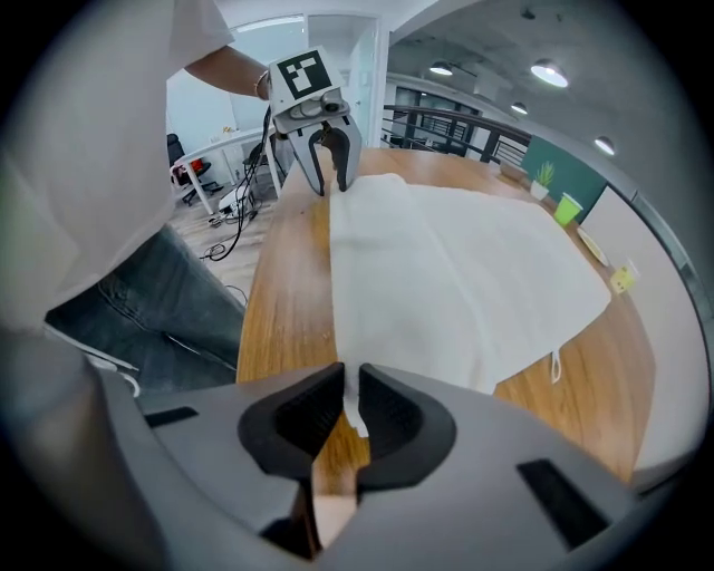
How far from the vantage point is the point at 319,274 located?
157 millimetres

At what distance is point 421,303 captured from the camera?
14.3cm

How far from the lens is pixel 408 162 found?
377 millimetres

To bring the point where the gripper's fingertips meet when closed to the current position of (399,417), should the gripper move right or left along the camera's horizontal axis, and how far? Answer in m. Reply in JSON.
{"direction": "right", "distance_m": 0.027}

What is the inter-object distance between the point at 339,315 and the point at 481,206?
318 millimetres

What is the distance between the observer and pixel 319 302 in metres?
0.140

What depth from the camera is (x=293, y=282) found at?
15.2cm

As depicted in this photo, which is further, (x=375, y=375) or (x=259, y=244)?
(x=259, y=244)

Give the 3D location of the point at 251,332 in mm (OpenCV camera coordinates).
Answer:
(-85, 42, 123)

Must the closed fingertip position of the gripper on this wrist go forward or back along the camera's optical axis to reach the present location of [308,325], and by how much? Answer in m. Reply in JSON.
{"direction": "forward", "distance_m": 0.022}

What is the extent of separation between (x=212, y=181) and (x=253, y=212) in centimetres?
164.5

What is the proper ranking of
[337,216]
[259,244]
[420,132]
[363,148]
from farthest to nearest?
[420,132] → [259,244] → [363,148] → [337,216]

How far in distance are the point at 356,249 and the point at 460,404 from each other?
0.153 m

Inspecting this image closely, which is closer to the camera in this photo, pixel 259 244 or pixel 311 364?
pixel 311 364

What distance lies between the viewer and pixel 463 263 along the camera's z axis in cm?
16.7

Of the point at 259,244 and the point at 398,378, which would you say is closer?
the point at 398,378

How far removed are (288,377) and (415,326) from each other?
4.07 inches

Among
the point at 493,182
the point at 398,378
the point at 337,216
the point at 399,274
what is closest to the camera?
the point at 398,378

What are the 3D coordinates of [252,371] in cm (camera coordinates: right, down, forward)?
(-7.7, 6.8, 10.5)

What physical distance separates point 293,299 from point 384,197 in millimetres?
201

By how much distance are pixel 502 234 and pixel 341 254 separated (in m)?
0.249

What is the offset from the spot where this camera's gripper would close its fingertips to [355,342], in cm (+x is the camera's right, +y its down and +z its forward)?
(0.7, -0.4, 2.2)

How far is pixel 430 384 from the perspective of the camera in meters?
0.072

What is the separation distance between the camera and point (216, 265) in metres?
1.113

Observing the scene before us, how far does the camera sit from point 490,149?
2.412ft

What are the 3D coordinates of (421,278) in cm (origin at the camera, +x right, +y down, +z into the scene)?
(6.3, -0.3, 15.5)

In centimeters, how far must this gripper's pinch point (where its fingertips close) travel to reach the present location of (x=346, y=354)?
1.9
